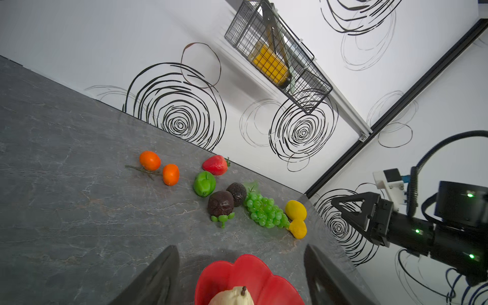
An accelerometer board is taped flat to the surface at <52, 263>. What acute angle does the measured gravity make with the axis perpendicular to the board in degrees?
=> 0 degrees
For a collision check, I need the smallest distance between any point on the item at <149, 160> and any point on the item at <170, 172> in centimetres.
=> 1.2 cm
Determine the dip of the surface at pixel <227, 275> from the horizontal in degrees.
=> 52 degrees
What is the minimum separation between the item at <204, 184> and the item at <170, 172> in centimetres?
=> 4.1 cm
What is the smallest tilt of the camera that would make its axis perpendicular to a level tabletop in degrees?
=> 71 degrees
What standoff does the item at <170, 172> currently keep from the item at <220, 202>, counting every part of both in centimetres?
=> 7.6 cm
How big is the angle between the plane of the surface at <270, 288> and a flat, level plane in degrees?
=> 51 degrees
